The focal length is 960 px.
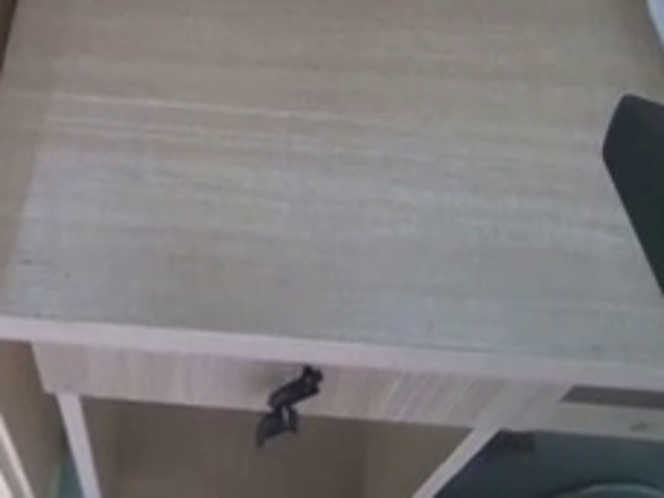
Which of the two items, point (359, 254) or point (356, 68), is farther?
point (356, 68)

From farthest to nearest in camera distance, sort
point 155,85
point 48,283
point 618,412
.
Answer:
point 618,412, point 155,85, point 48,283

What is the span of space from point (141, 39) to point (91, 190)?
0.09 meters

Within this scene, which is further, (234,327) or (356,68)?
(356,68)

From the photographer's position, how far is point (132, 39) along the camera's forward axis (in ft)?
1.55

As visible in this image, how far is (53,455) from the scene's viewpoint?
35.64 inches

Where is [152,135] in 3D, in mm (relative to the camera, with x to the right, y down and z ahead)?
(-84, -53, 446)

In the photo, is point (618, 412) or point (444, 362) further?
point (618, 412)

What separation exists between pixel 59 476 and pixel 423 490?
1.413ft

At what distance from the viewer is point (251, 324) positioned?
408 millimetres

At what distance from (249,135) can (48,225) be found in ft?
0.34

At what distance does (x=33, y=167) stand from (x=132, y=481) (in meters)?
0.53

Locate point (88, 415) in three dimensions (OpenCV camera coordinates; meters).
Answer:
(-0.157, 0.108, 0.613)

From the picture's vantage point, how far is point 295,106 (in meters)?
0.47

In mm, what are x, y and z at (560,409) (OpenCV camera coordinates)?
(110, 79, 523)

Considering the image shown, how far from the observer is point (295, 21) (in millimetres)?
495

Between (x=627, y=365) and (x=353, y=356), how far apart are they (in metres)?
0.11

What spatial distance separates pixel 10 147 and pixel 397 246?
0.18 m

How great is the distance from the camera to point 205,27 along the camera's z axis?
0.48 metres

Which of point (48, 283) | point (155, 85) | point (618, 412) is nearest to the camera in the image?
point (48, 283)

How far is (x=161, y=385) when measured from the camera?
1.624 feet

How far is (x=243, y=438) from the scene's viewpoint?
930mm

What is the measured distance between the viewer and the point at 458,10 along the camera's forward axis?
51.8 cm
